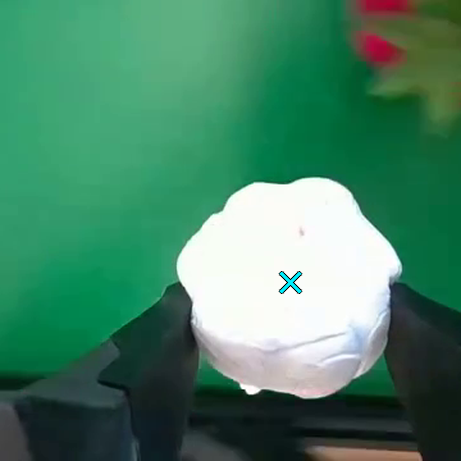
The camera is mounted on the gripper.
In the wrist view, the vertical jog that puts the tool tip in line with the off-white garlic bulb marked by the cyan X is 15 millimetres up.
